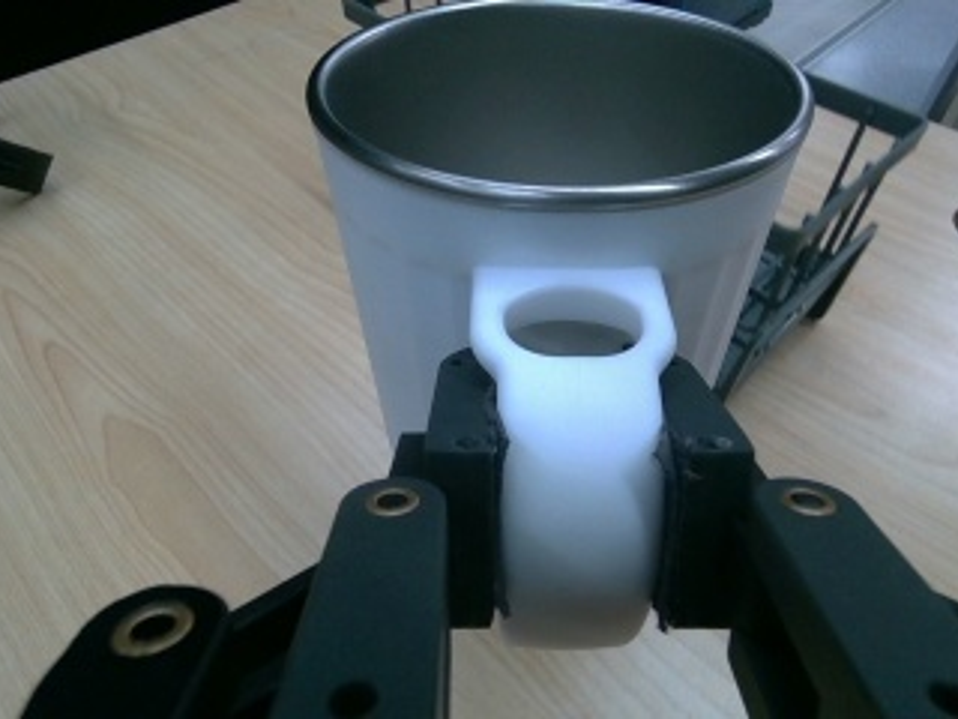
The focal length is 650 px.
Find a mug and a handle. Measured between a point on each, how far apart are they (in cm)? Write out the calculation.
Mug: at (519, 256), depth ≈ 9.4 cm
Handle: at (576, 381), depth ≈ 8.2 cm
Offset across the image ≈ 1.9 cm
Depth offset = 9.4 − 8.2 = 1.2 cm
Distance = √(offset across the image² + depth offset²) = √(1.9² + 1.2²) = 2.2 cm
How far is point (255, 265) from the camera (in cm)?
32.7
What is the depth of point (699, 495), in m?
0.074
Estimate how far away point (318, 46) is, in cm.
47.7
